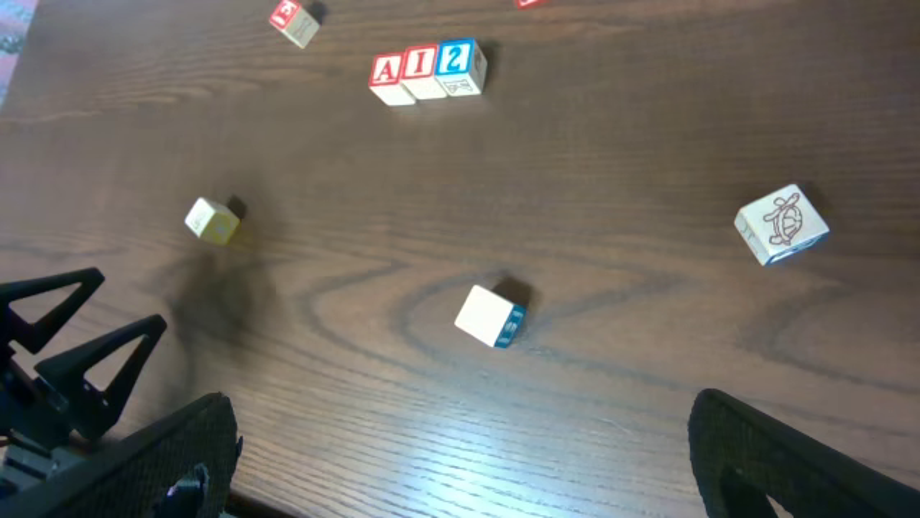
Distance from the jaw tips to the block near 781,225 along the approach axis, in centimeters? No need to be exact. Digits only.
16
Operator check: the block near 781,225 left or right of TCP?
right
